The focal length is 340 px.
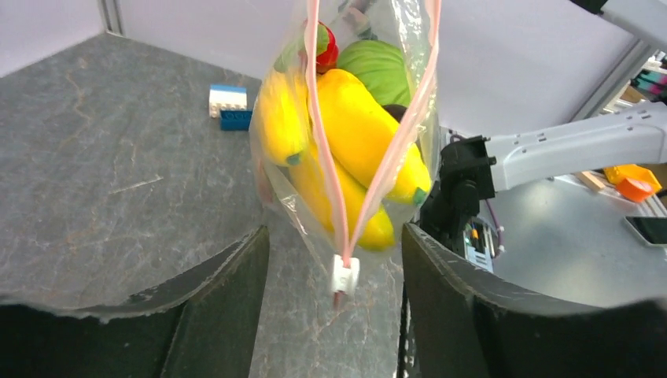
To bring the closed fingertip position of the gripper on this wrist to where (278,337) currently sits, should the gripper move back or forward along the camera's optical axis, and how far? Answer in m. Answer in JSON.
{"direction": "forward", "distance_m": 0.221}

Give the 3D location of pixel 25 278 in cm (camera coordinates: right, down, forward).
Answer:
(-32.5, 9.2, 35.0)

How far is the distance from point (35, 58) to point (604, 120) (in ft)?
2.948

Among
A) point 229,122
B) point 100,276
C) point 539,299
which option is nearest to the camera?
point 539,299

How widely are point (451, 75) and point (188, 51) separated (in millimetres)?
586

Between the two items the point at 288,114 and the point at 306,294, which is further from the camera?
the point at 306,294

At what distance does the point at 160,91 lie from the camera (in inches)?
24.64

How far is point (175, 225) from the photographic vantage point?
0.436 metres

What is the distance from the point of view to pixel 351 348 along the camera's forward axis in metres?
0.382

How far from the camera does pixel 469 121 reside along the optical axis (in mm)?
759

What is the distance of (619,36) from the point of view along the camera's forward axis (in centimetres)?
59.8

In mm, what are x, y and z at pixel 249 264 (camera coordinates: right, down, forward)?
(-28, 23, 107)

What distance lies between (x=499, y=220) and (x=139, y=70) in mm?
731

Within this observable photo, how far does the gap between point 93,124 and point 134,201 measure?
182 mm

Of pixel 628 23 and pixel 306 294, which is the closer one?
pixel 628 23

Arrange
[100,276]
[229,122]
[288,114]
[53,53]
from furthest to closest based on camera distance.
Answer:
[53,53] → [229,122] → [100,276] → [288,114]

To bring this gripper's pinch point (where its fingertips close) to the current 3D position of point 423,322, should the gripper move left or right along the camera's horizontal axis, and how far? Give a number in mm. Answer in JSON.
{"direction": "right", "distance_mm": 28}

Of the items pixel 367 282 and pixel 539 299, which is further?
pixel 367 282

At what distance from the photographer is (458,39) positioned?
65.2cm

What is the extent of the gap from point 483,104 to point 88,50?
810mm

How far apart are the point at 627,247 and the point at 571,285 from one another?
0.205m

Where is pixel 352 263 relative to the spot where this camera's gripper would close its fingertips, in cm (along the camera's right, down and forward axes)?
(0.7, 0.8, -2.4)

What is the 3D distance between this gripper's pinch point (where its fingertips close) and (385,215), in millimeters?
24

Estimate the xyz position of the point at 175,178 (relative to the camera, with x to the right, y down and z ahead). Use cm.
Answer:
(-23.6, -1.7, 49.0)

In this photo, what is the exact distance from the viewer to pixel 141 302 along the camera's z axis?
0.228ft

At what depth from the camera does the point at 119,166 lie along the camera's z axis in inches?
18.96

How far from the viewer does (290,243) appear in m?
0.461
